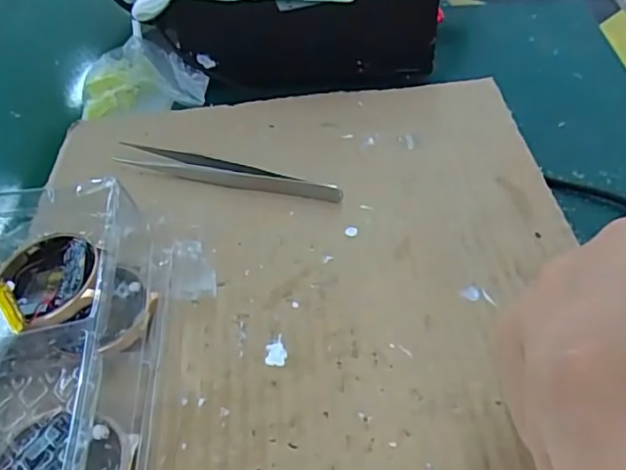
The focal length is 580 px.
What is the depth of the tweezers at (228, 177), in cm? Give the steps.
Edges: (113, 158), (339, 203)
Physical size across the line of sight ≈ 11.7 cm
Size in pixels = √((339 − 113)² + (203 − 158)²) = 230 px
Distance = focal length × physical size / size in pixels = 580 × 11.7 / 230 = 29.5 cm
